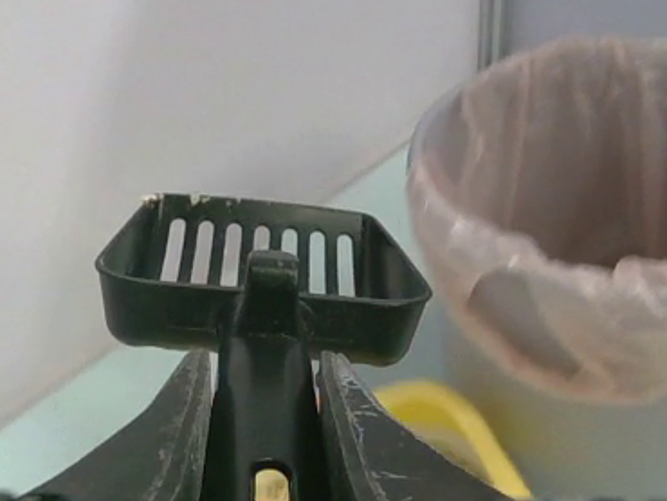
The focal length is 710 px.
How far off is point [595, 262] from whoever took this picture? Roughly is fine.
around 56 cm
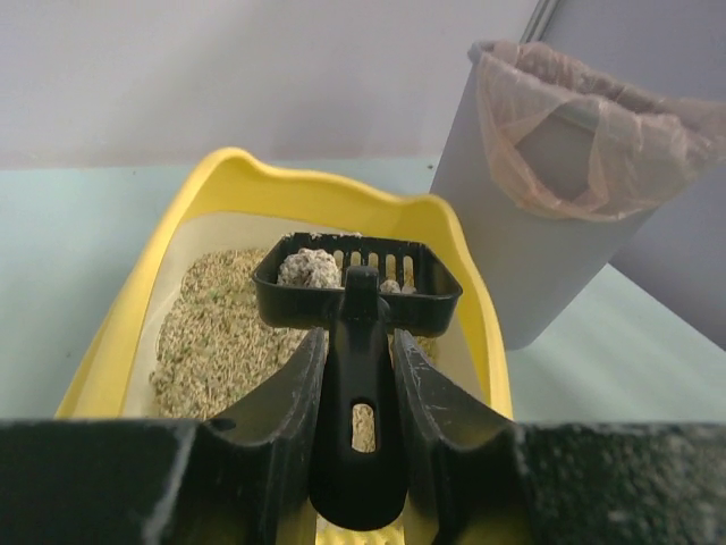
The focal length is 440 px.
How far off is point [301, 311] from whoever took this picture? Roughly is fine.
around 19 cm
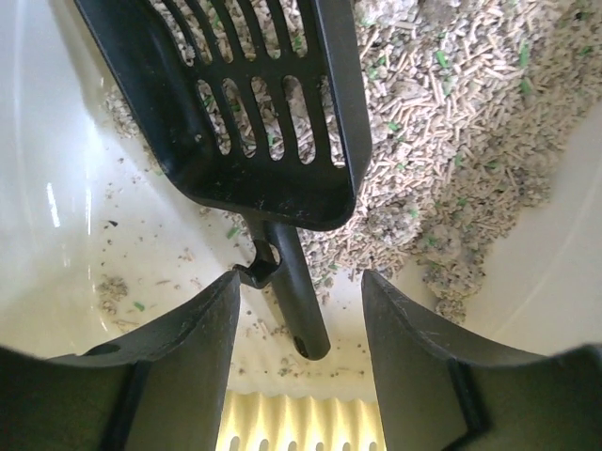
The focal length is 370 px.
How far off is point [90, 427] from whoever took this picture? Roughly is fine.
around 5 cm
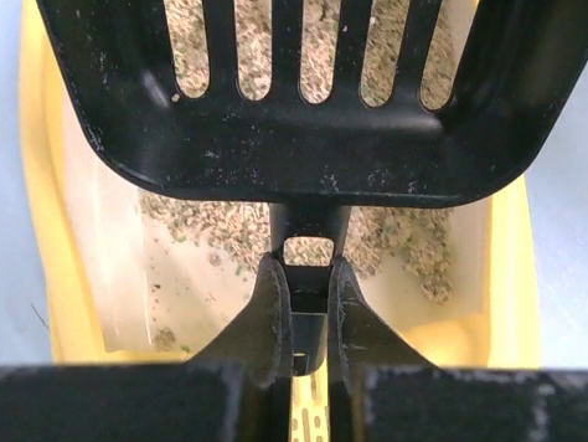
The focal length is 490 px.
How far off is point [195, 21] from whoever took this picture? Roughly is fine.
around 34 cm
